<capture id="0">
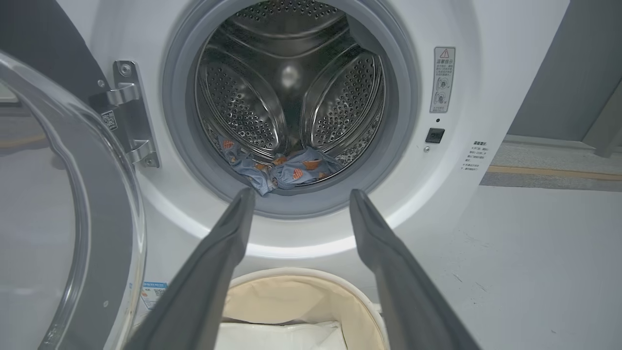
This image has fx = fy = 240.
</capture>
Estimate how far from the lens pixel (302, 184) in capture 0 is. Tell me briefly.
436 millimetres or so.
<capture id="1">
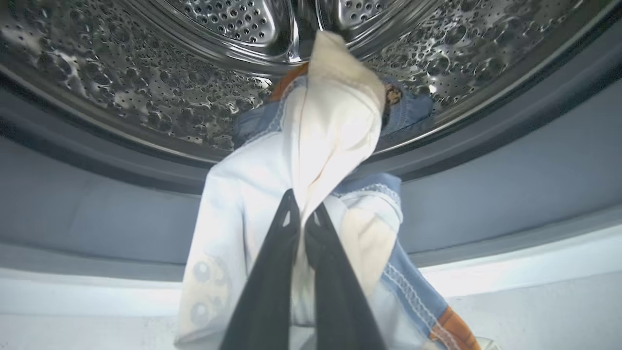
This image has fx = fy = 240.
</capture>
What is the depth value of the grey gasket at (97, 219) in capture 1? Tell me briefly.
Around 137 millimetres.
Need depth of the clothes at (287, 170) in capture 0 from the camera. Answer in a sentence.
The camera is 433 millimetres from the clothes at (287, 170) in capture 0.
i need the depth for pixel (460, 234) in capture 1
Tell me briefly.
Depth: 146 millimetres.
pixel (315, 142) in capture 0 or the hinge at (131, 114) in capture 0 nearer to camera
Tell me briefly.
the hinge at (131, 114) in capture 0
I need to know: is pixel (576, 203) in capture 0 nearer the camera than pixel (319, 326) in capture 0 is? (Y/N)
N
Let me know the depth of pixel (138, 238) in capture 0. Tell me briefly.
About 197 millimetres.
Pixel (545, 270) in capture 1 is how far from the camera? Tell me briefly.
Estimated at 161 millimetres.
